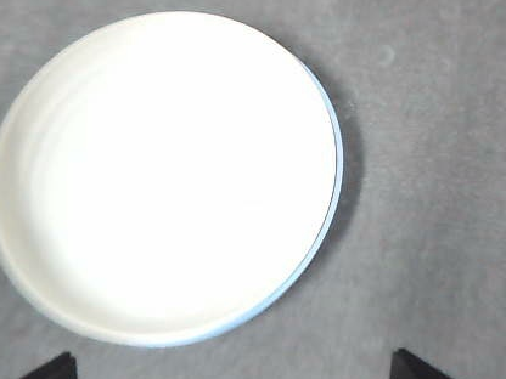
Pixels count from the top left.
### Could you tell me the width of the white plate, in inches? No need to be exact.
Roughly 8 inches.

